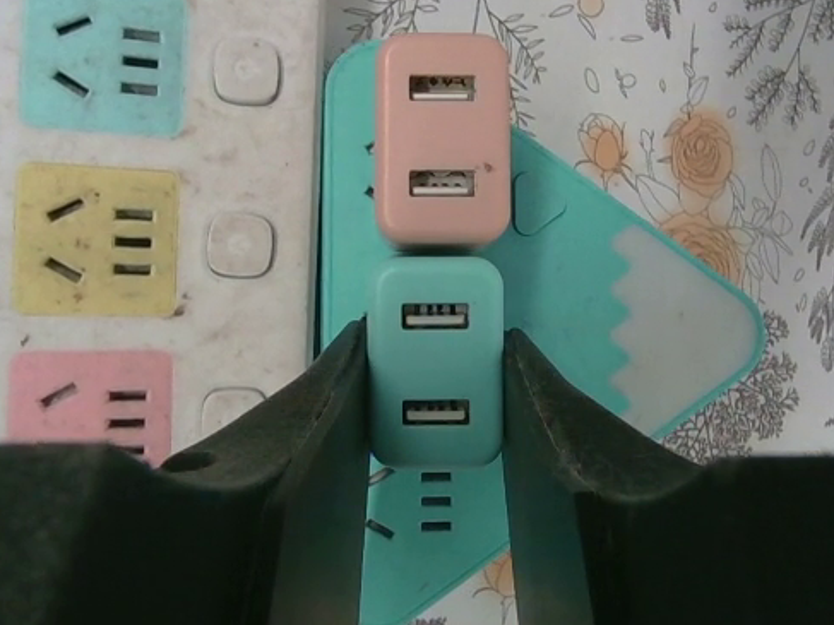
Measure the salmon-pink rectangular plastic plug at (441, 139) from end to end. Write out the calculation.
Real size ≈ 3.9 cm
Endpoints: (441, 35), (441, 244)
Size in pixels = 244 - 35 = 209 px
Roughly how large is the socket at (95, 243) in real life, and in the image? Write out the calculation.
Real size ≈ 3.3 cm
Endpoints: (93, 314), (98, 169)
Size in pixels = √((98 - 93)² + (314 - 169)²) = 145 px
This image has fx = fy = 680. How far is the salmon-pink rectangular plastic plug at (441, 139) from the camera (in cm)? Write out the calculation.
Depth = focal length × real size / size in pixels = 680 × 3.9 / 209 = 12.7 cm
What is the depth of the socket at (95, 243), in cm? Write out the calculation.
Depth = focal length × real size / size in pixels = 680 × 3.3 / 145 = 15.5 cm
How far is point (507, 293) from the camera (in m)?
0.168
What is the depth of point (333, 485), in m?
0.080
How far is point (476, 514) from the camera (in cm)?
16.9
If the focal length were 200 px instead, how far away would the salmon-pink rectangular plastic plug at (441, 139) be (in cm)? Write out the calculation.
Depth = focal length × real size / size in pixels = 200 × 3.9 / 209 = 3.7 cm
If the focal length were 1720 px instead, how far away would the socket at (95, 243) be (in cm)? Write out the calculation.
Depth = focal length × real size / size in pixels = 1720 × 3.3 / 145 = 39.1 cm
